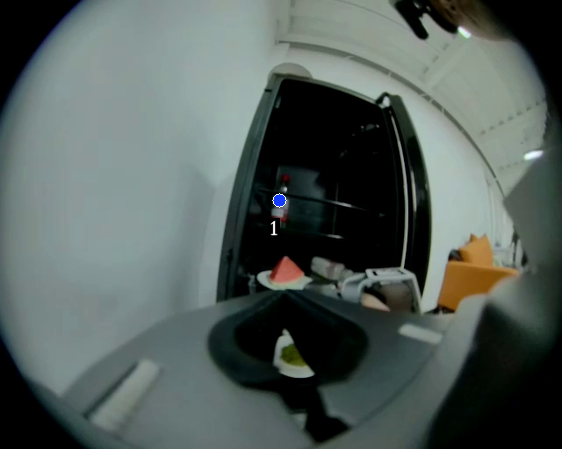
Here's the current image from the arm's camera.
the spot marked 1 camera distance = 18.9 in
